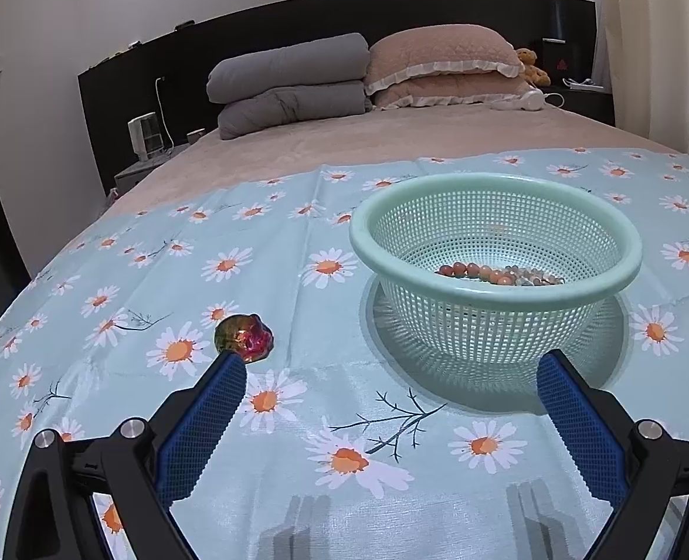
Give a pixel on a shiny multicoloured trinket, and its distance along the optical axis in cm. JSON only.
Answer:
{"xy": [244, 336], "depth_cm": 26.1}

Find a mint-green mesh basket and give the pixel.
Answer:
(620, 275)

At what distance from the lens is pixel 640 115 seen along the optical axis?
1.074 meters

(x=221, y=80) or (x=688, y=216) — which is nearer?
(x=688, y=216)

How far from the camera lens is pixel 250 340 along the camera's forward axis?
26.1 centimetres

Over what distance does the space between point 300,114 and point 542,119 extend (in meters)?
0.858

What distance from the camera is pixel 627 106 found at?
1121mm

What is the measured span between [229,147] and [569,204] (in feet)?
3.488

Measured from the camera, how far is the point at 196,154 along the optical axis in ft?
3.519

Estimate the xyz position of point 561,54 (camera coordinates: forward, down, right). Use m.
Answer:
(1.352, -1.163, 1.098)

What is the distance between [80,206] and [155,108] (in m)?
0.699

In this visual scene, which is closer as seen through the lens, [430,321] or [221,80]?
[430,321]

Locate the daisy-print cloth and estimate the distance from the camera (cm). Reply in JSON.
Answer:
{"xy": [332, 515], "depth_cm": 15.4}

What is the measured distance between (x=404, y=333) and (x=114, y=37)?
2248mm

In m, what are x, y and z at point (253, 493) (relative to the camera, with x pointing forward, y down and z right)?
(0.170, 0.117, -0.053)

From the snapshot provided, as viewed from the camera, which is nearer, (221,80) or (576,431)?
(576,431)

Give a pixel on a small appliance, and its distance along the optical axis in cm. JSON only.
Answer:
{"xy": [145, 140], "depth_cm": 143.9}

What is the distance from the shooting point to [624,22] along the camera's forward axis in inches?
35.60

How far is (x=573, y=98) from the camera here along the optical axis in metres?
1.270

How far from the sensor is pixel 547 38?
1360mm

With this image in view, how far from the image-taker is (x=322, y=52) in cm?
115.7

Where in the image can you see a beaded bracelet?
(494, 275)
